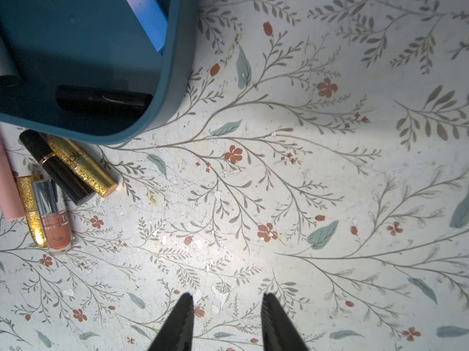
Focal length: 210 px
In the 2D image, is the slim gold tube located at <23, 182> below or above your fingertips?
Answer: above
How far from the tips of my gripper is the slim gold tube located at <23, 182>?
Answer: 24.4 cm
